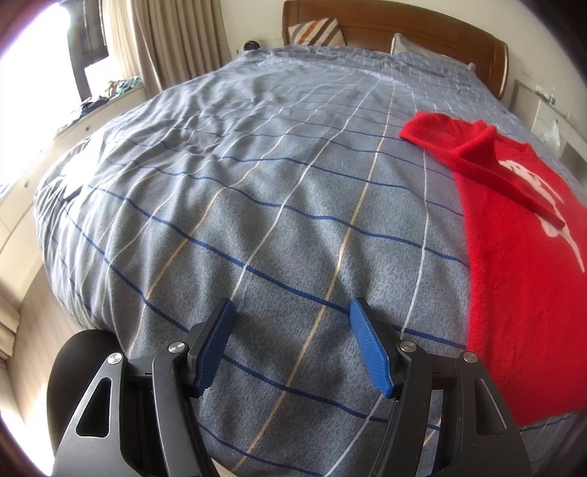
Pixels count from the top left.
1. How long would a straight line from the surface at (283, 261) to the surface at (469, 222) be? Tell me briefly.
The distance is about 14 centimetres.
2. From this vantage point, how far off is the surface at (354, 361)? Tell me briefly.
It's roughly 10 centimetres from the lens.
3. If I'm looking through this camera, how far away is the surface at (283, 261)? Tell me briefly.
About 13 centimetres from the camera.
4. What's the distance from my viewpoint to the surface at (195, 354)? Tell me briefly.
Around 7 centimetres.
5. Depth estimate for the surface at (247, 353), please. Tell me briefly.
11 centimetres or so.
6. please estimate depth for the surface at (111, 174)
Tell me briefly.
The surface at (111, 174) sits about 22 centimetres away.
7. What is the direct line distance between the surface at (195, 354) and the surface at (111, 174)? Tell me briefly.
My estimate is 28 centimetres.
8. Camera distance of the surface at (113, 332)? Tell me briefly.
The surface at (113, 332) sits about 12 centimetres away.
